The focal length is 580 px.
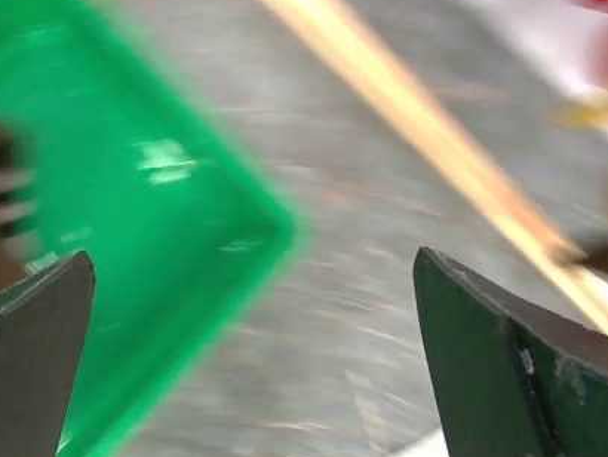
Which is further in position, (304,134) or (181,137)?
(304,134)

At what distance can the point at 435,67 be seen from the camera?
548 millimetres

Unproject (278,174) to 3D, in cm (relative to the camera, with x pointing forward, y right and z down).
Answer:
(45.5, -2.1, -4.3)

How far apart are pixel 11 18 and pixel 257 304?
0.26m

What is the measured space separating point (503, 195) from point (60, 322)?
1.429ft

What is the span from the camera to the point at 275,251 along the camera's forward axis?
0.37 meters

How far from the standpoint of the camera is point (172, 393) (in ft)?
1.28

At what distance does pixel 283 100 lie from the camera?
0.47m

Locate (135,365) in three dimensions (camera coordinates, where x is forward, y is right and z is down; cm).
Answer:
(36.6, -10.7, 8.7)

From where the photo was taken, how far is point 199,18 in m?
0.45

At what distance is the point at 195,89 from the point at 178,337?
19.1 cm

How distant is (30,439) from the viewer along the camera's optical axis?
0.11 metres

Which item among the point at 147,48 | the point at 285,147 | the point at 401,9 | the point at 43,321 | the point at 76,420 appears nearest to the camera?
the point at 43,321

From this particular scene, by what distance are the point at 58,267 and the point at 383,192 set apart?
1.281ft

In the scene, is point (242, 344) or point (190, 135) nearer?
point (190, 135)

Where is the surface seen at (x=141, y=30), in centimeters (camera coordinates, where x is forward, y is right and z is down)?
(42.6, -12.4, -15.1)

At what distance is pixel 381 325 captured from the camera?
0.47 m

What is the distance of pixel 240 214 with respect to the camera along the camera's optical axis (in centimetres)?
40.3

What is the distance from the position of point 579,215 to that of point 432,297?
51.6 centimetres

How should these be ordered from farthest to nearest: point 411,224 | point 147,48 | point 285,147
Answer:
point 411,224, point 285,147, point 147,48

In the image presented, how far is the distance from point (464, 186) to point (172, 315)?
27.5cm

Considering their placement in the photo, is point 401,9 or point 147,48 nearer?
point 147,48

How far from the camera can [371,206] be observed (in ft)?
1.60
